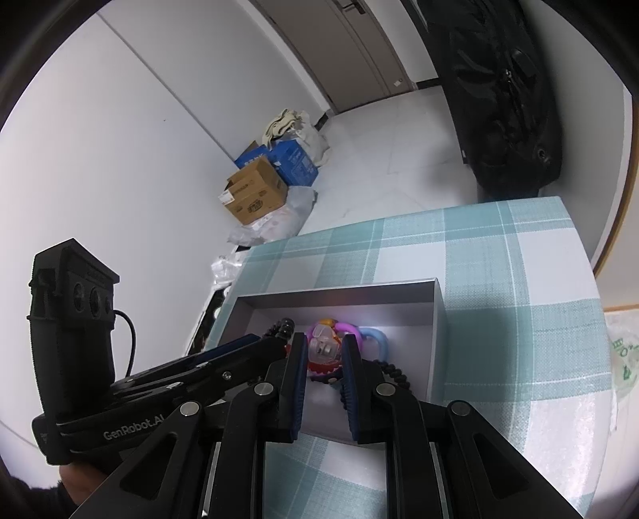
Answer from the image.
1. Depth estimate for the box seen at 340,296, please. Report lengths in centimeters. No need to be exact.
approx. 17 centimeters
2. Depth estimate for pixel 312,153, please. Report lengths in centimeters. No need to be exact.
approx. 139 centimeters
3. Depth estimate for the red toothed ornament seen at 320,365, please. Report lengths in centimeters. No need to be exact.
approx. 18 centimeters
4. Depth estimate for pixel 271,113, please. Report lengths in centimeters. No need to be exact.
approx. 146 centimeters
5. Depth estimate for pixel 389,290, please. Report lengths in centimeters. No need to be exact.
approx. 15 centimeters
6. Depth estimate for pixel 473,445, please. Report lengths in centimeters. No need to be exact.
approx. 5 centimeters
